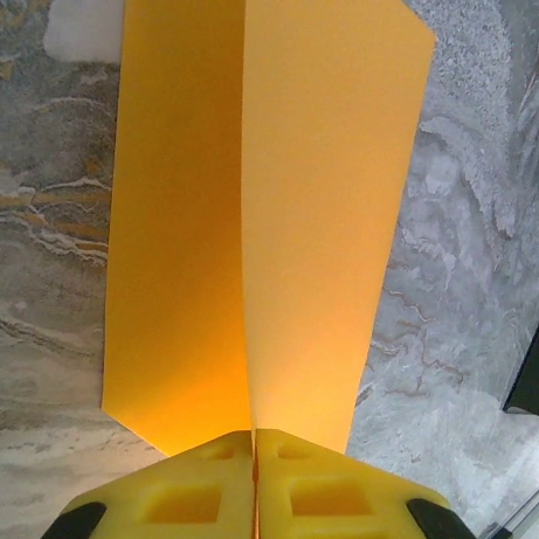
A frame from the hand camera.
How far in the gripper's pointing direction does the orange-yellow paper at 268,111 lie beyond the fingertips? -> 2.7 cm
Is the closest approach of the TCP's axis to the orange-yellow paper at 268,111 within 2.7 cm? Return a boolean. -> false
